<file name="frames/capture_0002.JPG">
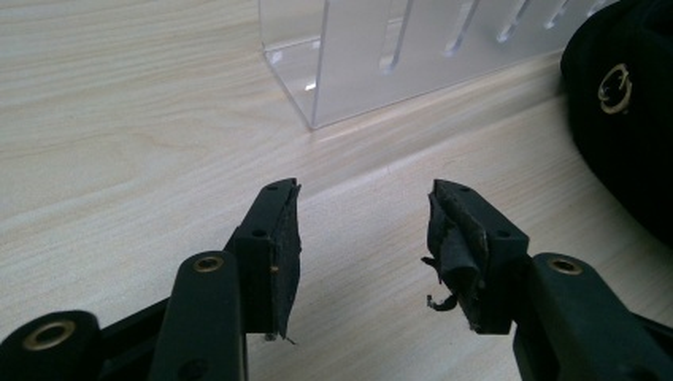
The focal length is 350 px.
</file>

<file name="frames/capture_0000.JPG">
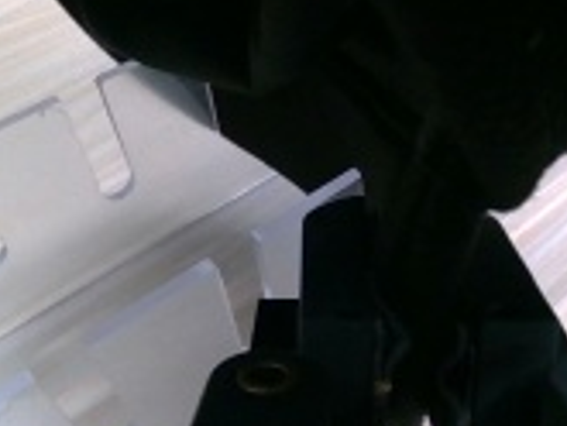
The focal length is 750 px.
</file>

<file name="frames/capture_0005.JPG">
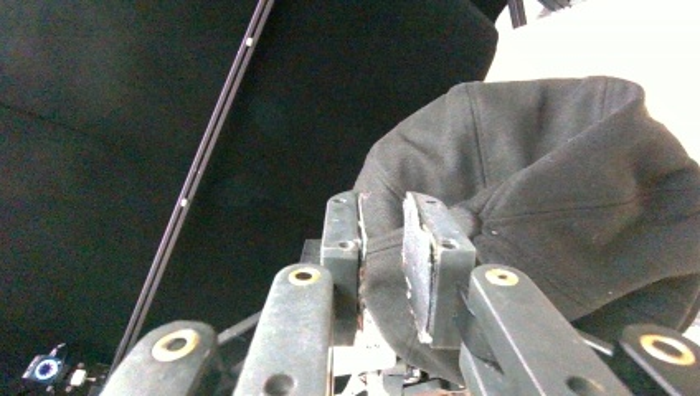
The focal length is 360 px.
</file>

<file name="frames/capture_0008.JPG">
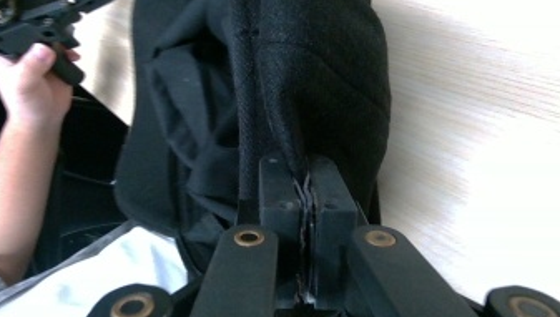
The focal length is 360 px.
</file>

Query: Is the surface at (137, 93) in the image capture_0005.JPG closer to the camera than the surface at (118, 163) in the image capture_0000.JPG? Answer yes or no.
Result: No
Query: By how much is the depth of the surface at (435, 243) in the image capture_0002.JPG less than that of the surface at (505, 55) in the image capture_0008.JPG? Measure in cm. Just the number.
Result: 6
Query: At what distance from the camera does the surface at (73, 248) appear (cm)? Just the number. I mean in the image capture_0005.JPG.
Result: 105
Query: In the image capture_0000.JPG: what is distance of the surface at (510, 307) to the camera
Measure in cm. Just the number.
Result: 8
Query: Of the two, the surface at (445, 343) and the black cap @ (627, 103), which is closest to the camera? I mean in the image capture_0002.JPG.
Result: surface at (445, 343)
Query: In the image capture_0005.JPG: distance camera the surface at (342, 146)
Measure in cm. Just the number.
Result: 123
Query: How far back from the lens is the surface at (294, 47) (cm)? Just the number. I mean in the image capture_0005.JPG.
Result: 111
